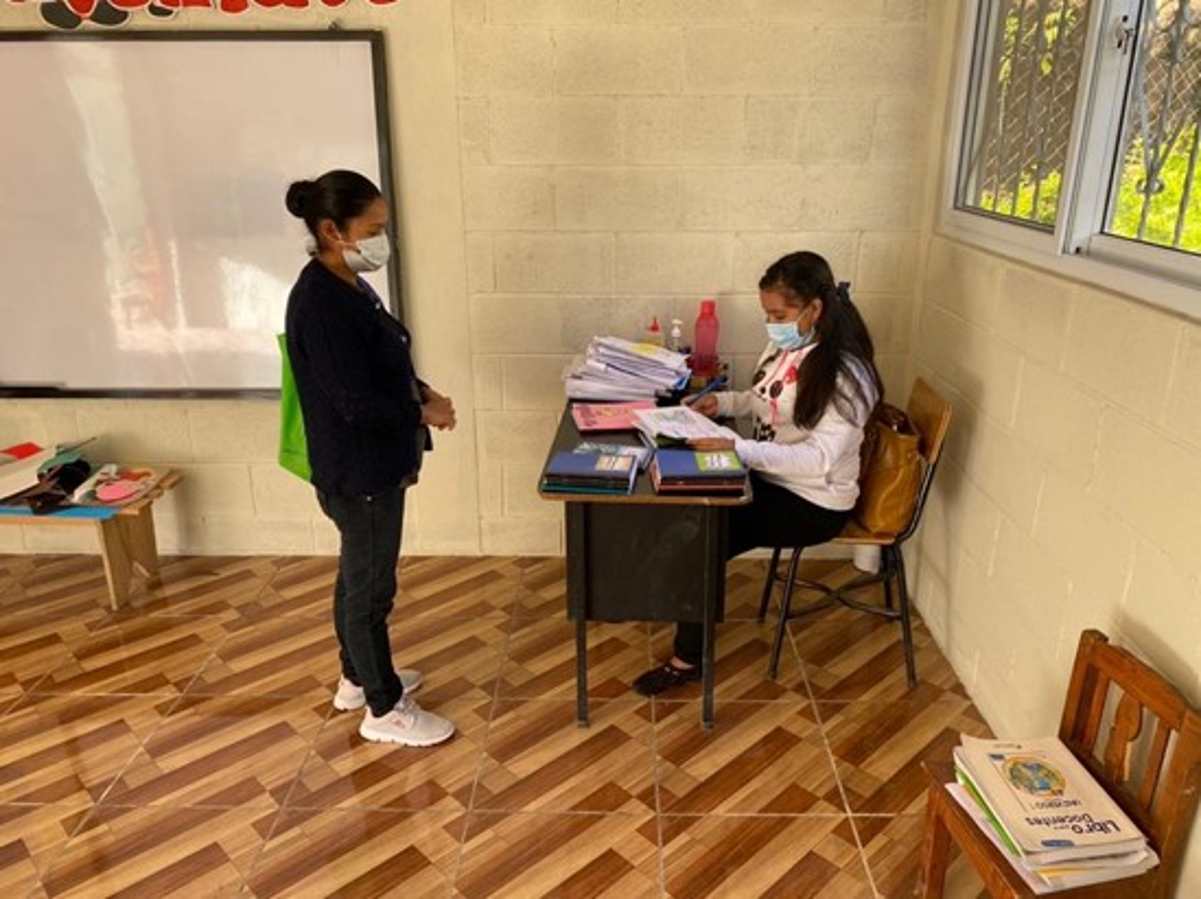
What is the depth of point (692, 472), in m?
2.18
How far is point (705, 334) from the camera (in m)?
3.13
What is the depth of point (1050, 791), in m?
1.63
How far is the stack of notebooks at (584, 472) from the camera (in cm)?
220.1
